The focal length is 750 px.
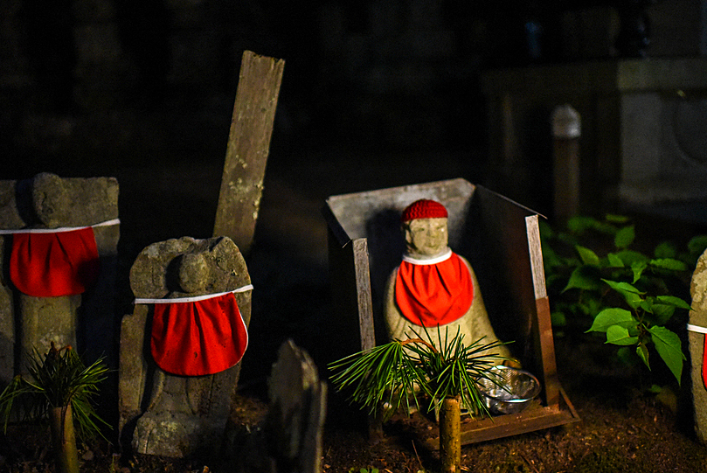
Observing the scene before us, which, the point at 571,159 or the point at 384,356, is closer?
the point at 384,356

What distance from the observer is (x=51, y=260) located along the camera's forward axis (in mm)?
3212

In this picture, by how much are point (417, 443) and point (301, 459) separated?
124cm

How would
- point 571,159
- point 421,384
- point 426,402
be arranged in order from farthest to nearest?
point 571,159, point 426,402, point 421,384

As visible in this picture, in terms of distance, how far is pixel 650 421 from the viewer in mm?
3064

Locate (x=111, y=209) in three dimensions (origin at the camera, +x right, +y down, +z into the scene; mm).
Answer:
(-1079, -120, 3397)

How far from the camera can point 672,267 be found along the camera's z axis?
127 inches

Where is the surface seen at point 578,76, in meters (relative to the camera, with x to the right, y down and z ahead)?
(1.68, -1.19, 5.63)

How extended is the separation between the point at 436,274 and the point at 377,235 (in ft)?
2.17

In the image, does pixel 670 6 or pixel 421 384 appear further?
pixel 670 6

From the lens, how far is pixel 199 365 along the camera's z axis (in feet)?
9.58

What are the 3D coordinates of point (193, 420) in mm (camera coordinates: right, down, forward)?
(-627, 720, 2957)

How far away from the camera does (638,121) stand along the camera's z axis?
212 inches

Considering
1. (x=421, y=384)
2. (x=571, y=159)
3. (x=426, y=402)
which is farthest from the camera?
(x=571, y=159)

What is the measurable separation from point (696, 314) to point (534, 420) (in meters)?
0.73

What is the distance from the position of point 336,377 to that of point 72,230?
1.38 m

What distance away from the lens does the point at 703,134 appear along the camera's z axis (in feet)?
18.2

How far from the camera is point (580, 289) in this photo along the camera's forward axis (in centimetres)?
385

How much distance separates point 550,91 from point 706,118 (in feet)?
3.84

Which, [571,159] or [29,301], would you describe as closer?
[29,301]

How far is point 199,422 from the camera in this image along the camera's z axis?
295 centimetres

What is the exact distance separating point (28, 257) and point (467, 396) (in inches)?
75.4

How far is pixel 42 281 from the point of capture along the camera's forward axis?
322 centimetres
